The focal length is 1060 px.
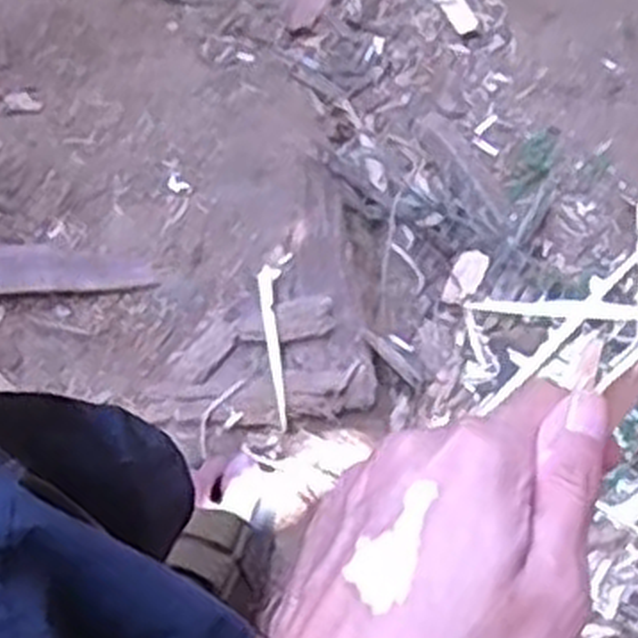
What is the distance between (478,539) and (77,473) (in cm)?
27.3

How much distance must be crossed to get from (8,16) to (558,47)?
57.3 centimetres

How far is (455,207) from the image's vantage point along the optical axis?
1.01m

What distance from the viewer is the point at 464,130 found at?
1079 mm

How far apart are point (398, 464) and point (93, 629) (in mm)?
112

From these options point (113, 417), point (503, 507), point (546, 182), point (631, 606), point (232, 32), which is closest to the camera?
point (503, 507)

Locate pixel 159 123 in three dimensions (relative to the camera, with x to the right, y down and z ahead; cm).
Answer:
(-15.5, -19.0, 104.5)

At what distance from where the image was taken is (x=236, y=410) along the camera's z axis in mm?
842

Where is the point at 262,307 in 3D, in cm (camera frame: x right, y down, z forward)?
(-4.6, -0.9, 87.8)

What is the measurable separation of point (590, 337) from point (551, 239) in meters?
0.11

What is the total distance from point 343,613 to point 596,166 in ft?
2.65

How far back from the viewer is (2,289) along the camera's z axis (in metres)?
0.92

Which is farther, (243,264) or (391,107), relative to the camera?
(391,107)

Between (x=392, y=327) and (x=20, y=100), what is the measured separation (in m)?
0.43

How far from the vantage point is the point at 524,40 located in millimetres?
1128

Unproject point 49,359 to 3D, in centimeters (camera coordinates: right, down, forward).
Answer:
(-22.2, 3.3, 88.7)

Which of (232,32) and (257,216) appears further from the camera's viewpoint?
(232,32)

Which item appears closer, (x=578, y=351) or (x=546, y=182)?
(x=578, y=351)

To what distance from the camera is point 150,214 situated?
97.5cm

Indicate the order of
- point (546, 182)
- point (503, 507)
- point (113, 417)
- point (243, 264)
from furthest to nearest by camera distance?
1. point (546, 182)
2. point (243, 264)
3. point (113, 417)
4. point (503, 507)

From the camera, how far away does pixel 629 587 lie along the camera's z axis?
32.76 inches

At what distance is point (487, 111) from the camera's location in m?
1.09

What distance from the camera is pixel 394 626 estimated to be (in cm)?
27.6
